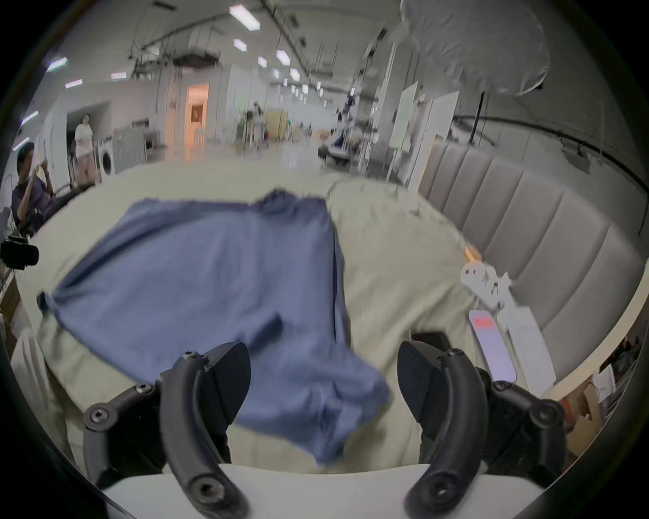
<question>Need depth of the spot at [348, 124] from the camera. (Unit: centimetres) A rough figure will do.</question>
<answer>The spot at [348, 124] sits about 327 centimetres away.</answer>
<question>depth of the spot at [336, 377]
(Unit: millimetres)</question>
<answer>It's 179 millimetres away.</answer>
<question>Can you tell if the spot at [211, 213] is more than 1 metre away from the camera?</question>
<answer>no</answer>
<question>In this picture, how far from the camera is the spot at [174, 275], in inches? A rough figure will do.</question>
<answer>That's 10 inches.</answer>
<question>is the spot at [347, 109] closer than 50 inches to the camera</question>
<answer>no</answer>
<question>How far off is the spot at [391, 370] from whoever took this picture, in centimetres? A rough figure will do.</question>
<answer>I'd say 21 centimetres.</answer>
